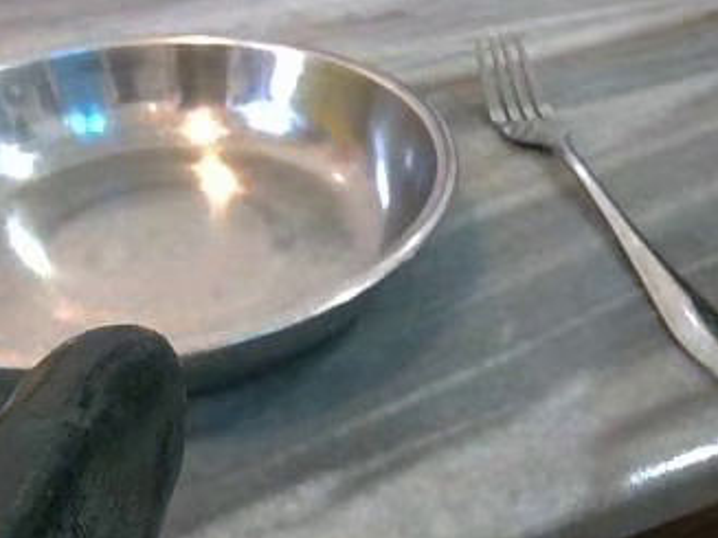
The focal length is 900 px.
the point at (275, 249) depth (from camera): 256 millimeters
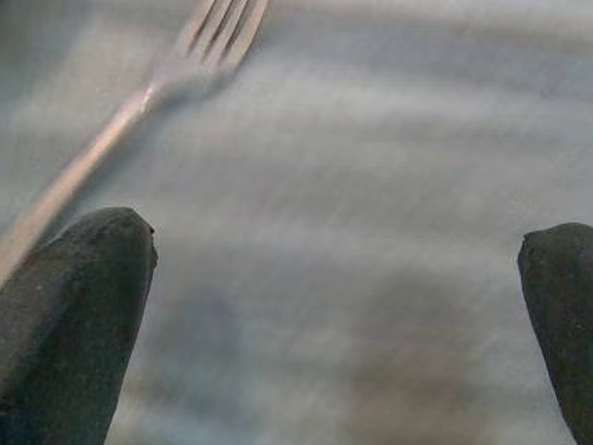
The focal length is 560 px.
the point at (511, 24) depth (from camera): 193 millimeters
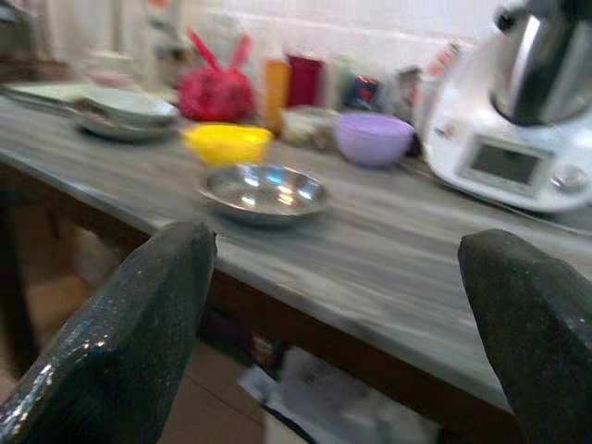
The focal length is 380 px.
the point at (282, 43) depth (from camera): 1007 millimeters
